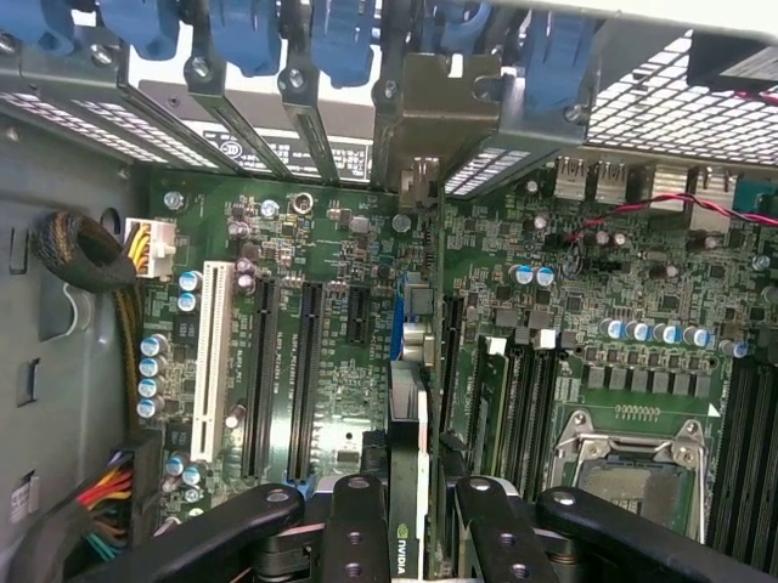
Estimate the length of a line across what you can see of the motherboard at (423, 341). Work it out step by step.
Real size ≈ 27.5 cm
Opposite edges: (145, 330), (745, 355)
Size in pixels = √((745 − 145)² + (355 − 330)²) = 601 px
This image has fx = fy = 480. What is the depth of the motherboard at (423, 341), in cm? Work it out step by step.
Distance = focal length × real size ÷ size in pixels = 480 × 27.5 ÷ 601 = 22.0 cm
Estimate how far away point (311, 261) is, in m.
0.213
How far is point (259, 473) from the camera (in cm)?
21.5
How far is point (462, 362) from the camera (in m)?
0.219
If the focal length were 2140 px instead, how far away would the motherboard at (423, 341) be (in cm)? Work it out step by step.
Distance = focal length × real size ÷ size in pixels = 2140 × 27.5 ÷ 601 = 97.9 cm
